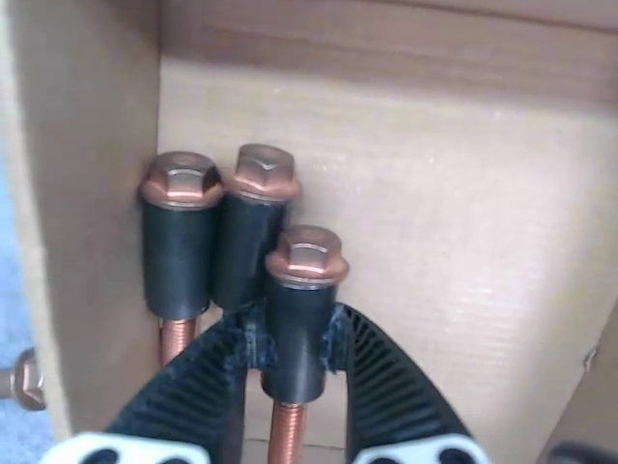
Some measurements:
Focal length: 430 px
- Please determine whether the cardboard box at pixel (463,192) is closer to the camera than the point at (111,185). Answer yes or no.
= no
- Please determine whether the point at (457,435) is closer to the camera than the point at (510,35). Answer yes or no.
= yes
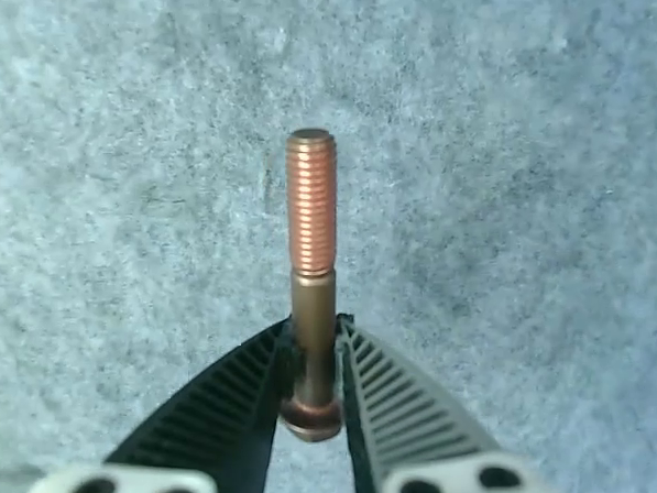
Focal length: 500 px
- Please determine whether the point at (647,59) is closer to the camera than the copper-coloured bolt at pixel (311,229). Answer yes or no.
= no
- Please determine whether the point at (53,332) is closer to the camera than the point at (309,119). Answer yes or no.
= no
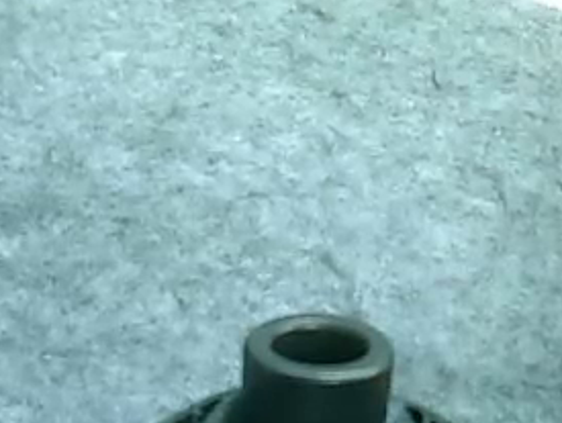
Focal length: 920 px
- Please determine whether the point at (135,191) is closer to the camera than the point at (119,372). Answer yes or no.
= no
- Please determine whether the point at (76,7) is closer to the camera than the point at (438,233). Answer yes or no.
= no
